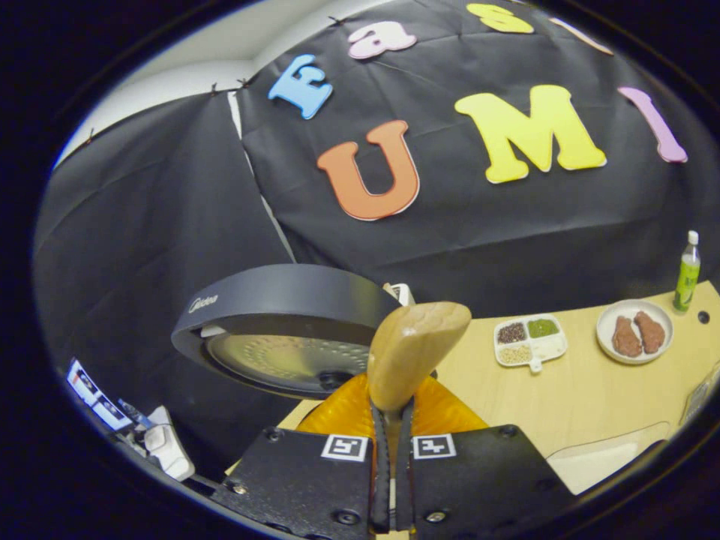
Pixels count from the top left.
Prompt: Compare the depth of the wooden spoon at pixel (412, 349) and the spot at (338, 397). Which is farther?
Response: The spot at (338, 397)

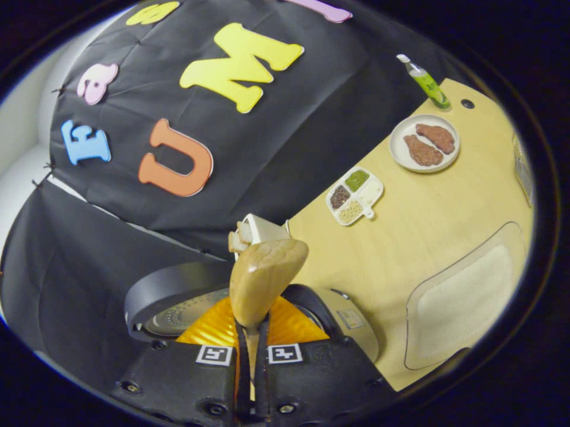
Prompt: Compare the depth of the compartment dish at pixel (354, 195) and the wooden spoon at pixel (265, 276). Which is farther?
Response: The compartment dish

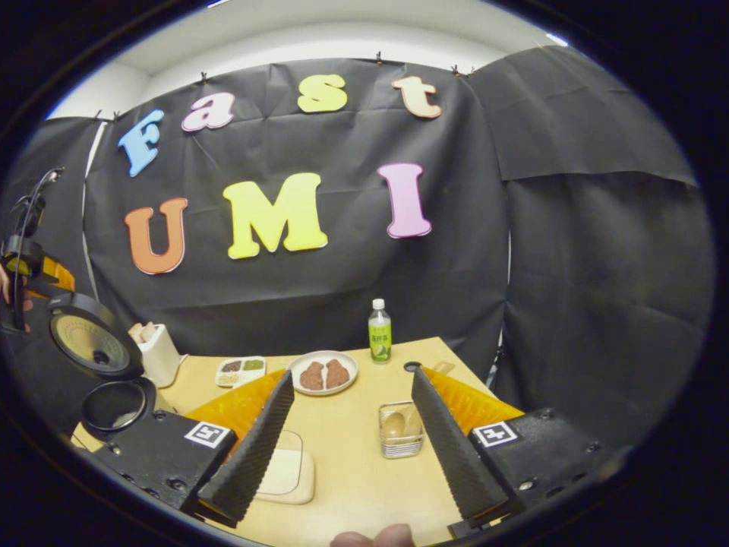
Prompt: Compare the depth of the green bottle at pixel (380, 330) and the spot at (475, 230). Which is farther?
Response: The spot at (475, 230)

